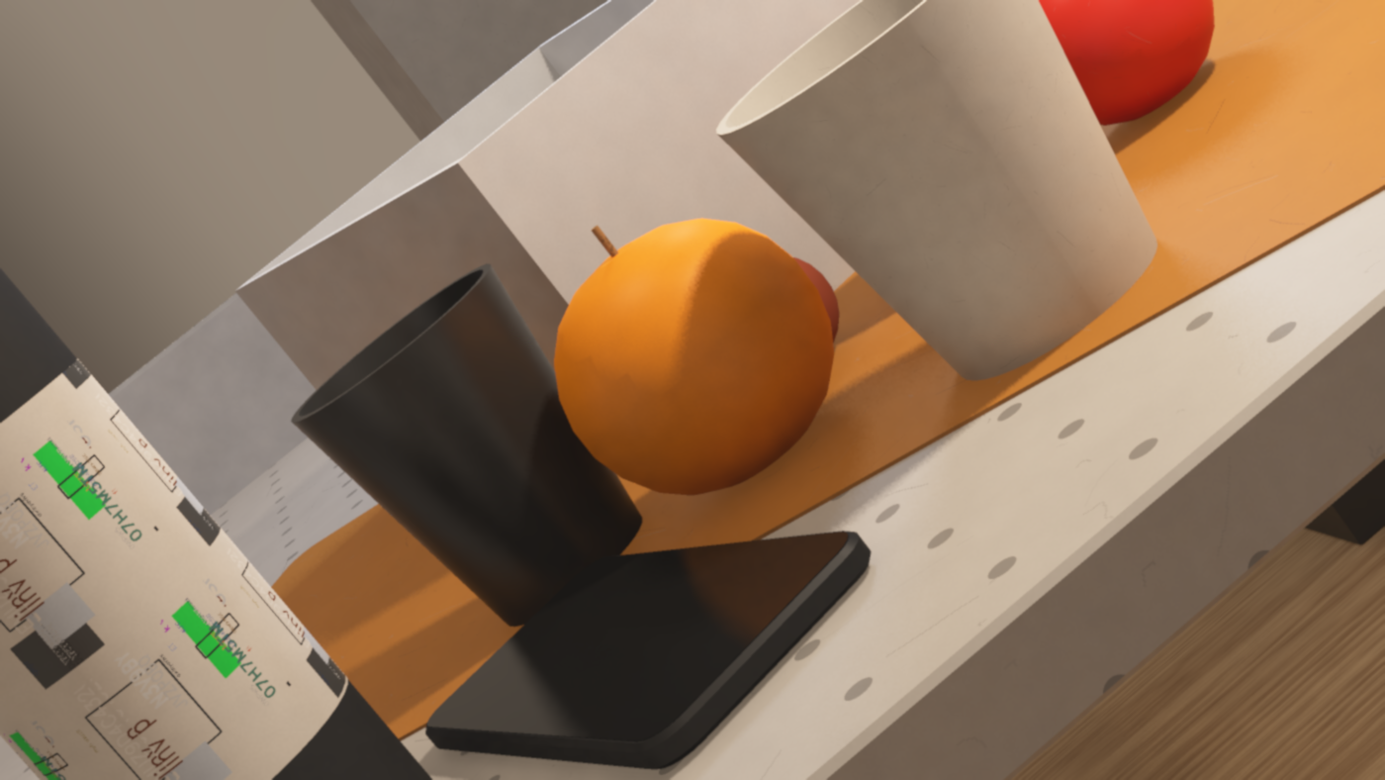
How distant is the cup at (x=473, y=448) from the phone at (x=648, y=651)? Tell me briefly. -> The estimated distance from the cup at (x=473, y=448) to the phone at (x=648, y=651) is 13cm.
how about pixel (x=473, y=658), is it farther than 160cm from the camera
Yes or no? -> no
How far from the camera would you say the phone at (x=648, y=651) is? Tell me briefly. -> Along the camera's viewing axis, the phone at (x=648, y=651) is 54cm out.
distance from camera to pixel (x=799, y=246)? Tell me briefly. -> Pixel (x=799, y=246) sits 78cm from the camera.
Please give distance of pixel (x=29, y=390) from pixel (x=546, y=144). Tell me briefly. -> Measured in 3D, the distance from pixel (x=29, y=390) to pixel (x=546, y=144) is 25cm.
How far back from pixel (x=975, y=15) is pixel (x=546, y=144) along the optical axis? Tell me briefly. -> Relative to pixel (x=975, y=15), pixel (x=546, y=144) is further back by 20cm.
